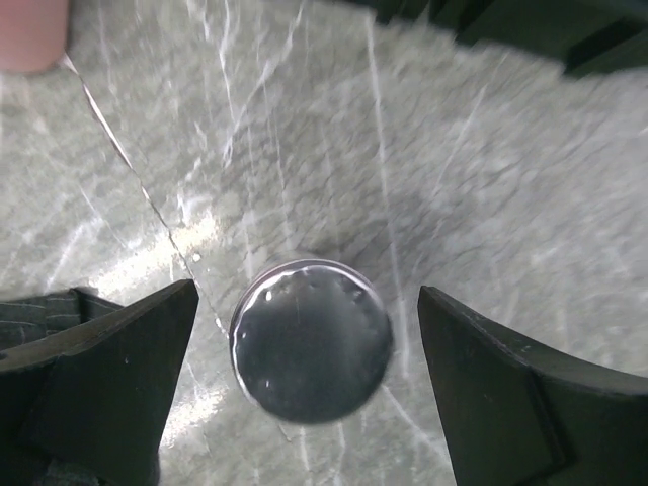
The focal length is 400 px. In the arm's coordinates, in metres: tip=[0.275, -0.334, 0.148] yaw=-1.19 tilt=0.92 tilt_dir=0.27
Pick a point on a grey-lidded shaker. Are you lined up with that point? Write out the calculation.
Grey-lidded shaker: at (311, 336)
Spot straight below the gripper: (306, 292)
Error right in the image ≈ 0.000 m
Error up in the image ≈ -0.013 m
Image right, in the arm's axes = (cos(yaw), sin(yaw)) = (cos(-1.19), sin(-1.19)) = (0.372, -0.928)
Image up, in the arm's axes = (-sin(yaw), cos(yaw)) = (0.928, 0.372)
Move = error right * image right + error up * image up = 0.000 * (0.372, -0.928) + (-0.013) * (0.928, 0.372) = (-0.012, -0.005) m
Goal = tip + move = (0.275, -0.334) + (-0.012, -0.005) = (0.263, -0.339) m
Length of the move = sqrt((-0.012)^2 + (-0.005)^2) = 0.013 m
Lined up (within 0.02 m)? 0.013 < 0.02, so yes
